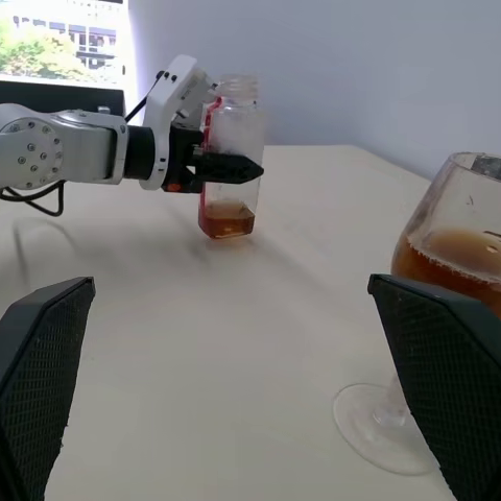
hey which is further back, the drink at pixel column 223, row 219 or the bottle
drink
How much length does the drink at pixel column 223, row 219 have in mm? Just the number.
61
